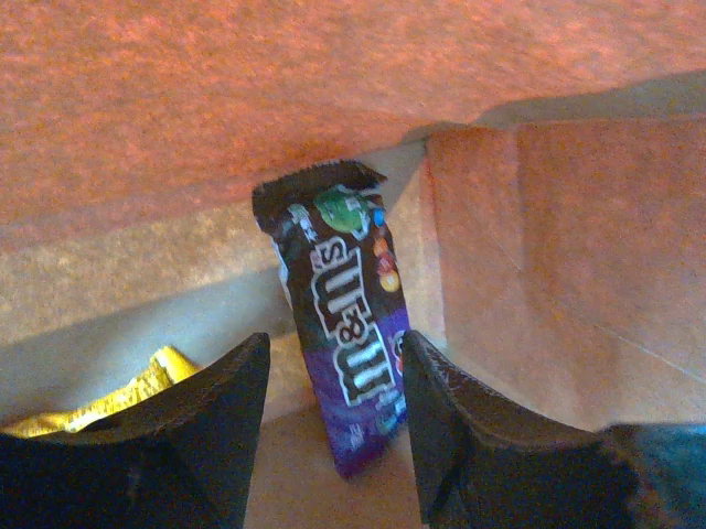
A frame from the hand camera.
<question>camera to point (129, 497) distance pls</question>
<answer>around 54 millimeters</answer>
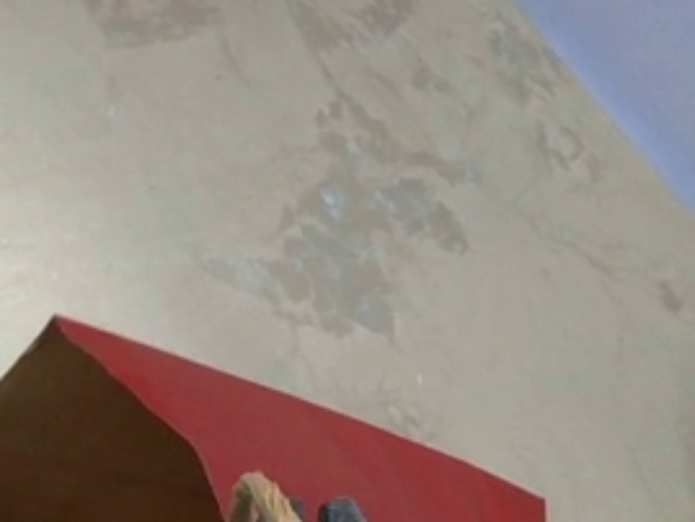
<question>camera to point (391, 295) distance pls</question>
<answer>around 599 millimeters</answer>
